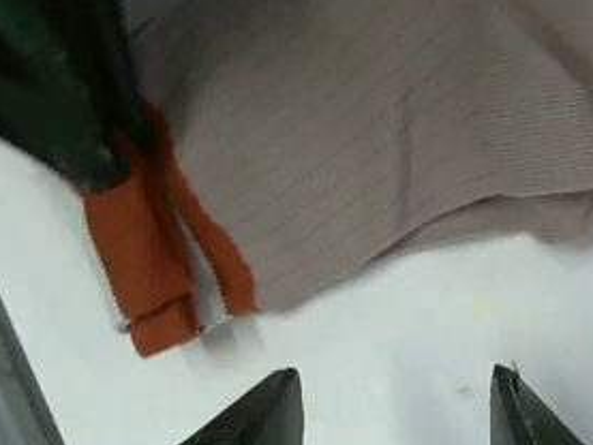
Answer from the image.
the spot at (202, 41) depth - 213 millimetres.
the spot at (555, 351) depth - 190 millimetres.
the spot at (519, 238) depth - 189 millimetres.
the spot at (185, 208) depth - 223 millimetres.
